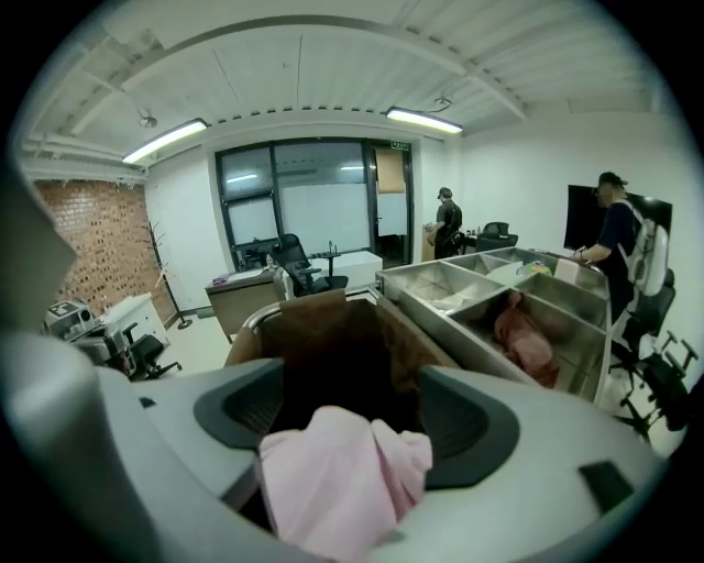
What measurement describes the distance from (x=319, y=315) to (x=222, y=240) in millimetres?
2914

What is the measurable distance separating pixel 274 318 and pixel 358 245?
3.000 metres

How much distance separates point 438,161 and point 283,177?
9.494 feet

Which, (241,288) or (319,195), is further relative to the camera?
(319,195)

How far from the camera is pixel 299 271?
5.866 ft

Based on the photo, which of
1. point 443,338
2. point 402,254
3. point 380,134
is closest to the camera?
point 443,338

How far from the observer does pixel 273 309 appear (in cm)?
35.8

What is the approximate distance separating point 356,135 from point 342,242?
200.0 cm

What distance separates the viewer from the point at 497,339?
0.811ft

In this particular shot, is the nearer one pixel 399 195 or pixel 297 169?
pixel 297 169

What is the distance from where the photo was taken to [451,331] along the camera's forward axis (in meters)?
0.200

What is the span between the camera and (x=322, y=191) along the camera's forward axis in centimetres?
272.6

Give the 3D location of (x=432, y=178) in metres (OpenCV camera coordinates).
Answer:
(1.545, -1.926, 2.673)

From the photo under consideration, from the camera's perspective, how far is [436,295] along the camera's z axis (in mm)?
456

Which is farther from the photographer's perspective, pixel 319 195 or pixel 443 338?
pixel 319 195

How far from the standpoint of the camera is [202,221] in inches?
78.76

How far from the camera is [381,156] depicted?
2655mm

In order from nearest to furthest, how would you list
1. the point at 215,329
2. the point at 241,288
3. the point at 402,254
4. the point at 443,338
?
the point at 443,338, the point at 241,288, the point at 215,329, the point at 402,254

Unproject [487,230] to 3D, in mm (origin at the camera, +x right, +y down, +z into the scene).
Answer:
(1413, -516, 1395)

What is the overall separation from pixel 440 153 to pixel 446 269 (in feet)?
11.551

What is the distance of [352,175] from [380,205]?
759mm

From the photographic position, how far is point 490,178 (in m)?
2.066

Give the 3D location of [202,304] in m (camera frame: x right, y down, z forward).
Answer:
(-2.659, 0.430, 2.377)
